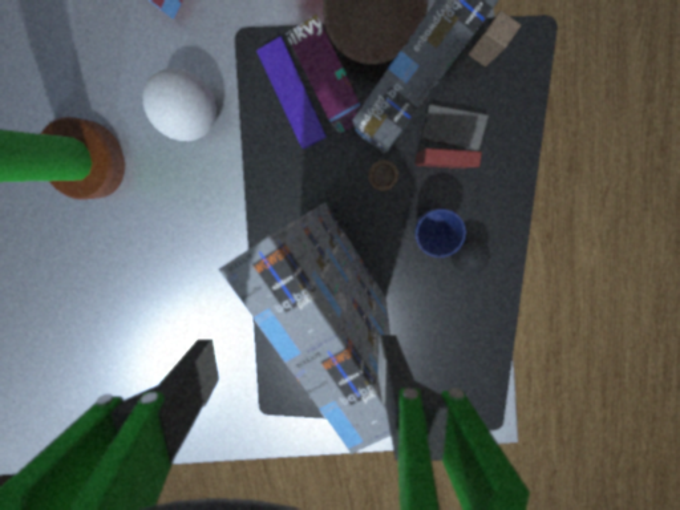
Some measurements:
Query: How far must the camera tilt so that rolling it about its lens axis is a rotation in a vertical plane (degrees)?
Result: 76 deg
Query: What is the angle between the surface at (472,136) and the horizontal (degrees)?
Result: 0 deg
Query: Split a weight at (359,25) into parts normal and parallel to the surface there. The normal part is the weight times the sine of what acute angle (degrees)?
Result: 88 deg
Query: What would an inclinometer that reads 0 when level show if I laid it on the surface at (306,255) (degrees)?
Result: 90 deg
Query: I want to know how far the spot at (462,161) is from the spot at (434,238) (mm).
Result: 101 mm
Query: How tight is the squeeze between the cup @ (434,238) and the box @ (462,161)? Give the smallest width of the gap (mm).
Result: 40 mm
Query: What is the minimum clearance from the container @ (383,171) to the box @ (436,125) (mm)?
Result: 38 mm
